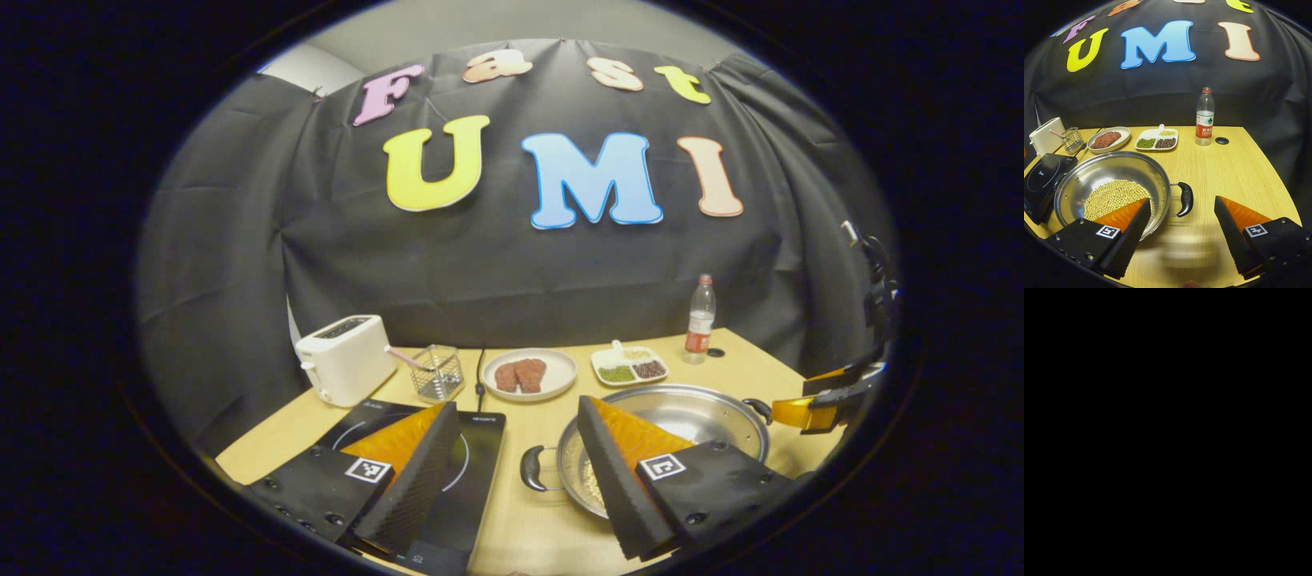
the wooden table near x=1244, y=176 ↔ the spot at pixel x=1170, y=140 distance (centimetres) ... 29.0
the spot at pixel x=1138, y=91 ↔ the steel pot near x=1112, y=188 distance (centimetres) ... 47.3
the spot at pixel x=1076, y=176 ↔ the spot at pixel x=1192, y=214 distance (centimetres) ... 31.2
the spot at pixel x=1246, y=193 ↔ the spot at pixel x=1156, y=93 distance (centimetres) ... 54.2
depth reading for the steel pot near x=1112, y=188 (centimetres) ... 29.1
